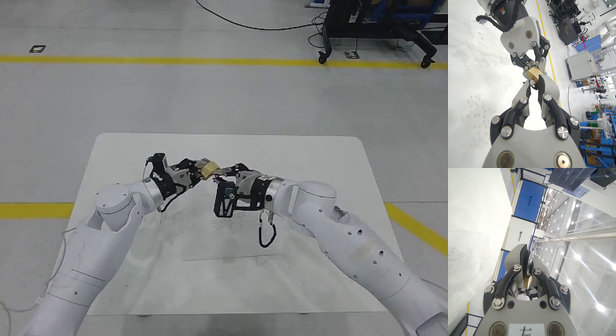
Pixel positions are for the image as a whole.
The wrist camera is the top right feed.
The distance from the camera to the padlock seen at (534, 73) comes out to 0.15 m.
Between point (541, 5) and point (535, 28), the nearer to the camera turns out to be point (535, 28).
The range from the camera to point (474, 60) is 0.24 m.
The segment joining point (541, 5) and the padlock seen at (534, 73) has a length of 4.13 m.
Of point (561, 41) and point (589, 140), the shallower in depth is point (589, 140).
